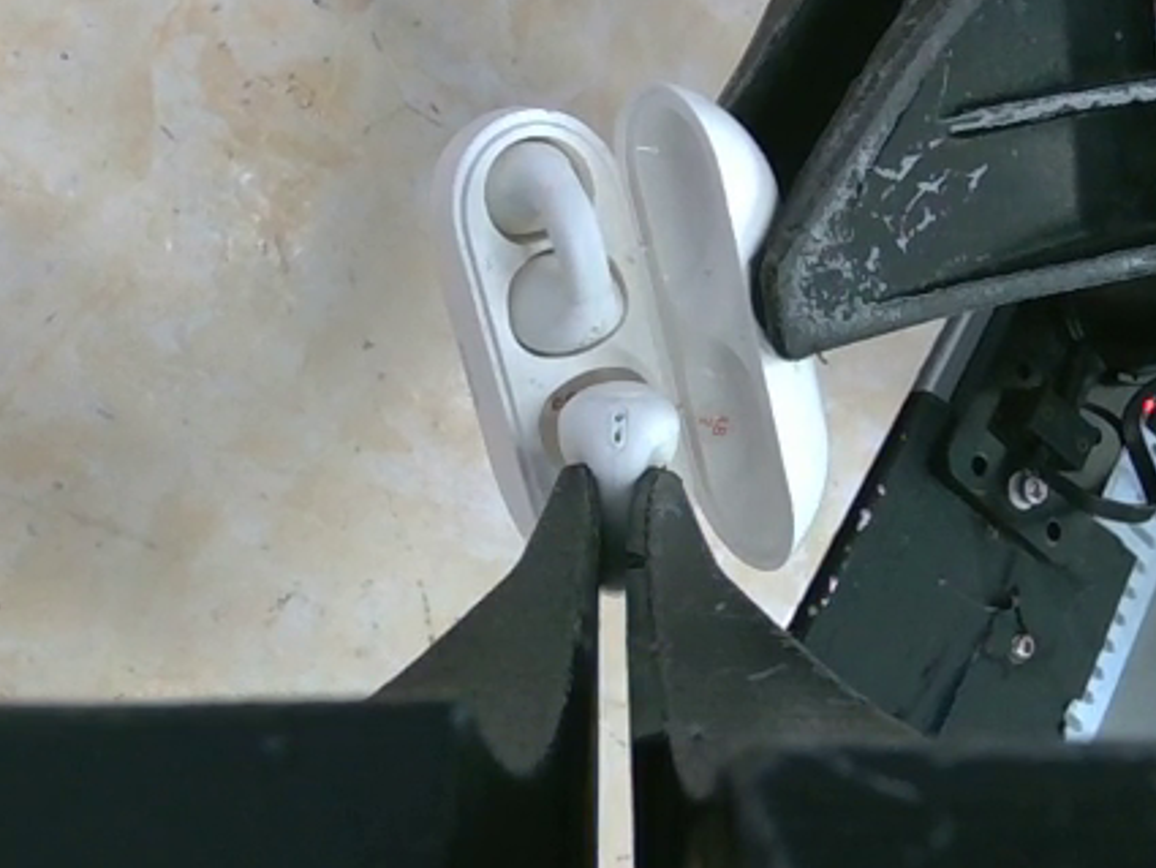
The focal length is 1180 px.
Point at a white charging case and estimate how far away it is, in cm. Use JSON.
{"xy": [678, 172], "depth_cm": 14.2}
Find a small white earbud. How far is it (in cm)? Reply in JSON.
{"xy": [567, 306], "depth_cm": 14.9}
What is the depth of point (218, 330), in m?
0.29
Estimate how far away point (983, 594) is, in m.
0.40
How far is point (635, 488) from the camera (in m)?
0.14
